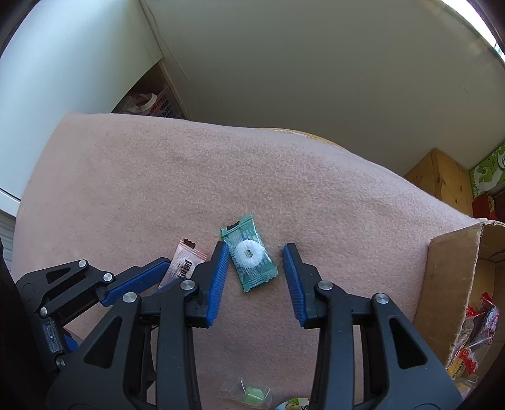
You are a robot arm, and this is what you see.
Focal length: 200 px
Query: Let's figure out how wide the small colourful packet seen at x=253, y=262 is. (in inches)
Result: about 0.9 inches
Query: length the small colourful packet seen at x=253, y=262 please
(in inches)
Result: about 1.7 inches
